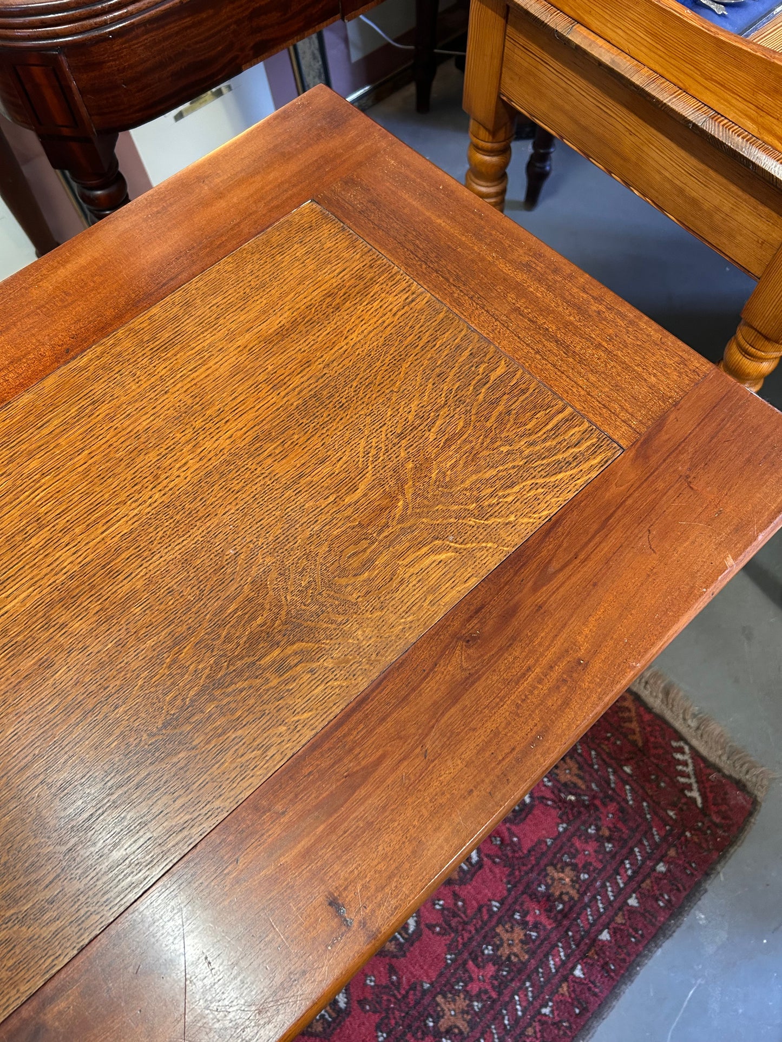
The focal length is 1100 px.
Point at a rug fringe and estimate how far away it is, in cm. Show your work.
Location: (702, 731)
Endpoints: (639, 676), (767, 790)
Size in pixels = √((767 - 639)² + (790 - 676)²) = 171 px
Real size ≈ 23.0 cm
Distance = focal length × real size / size in pixels = 1100 × 23.0 / 171 = 148.0 cm
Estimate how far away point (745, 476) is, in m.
0.979
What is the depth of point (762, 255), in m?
1.121
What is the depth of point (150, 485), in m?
0.995
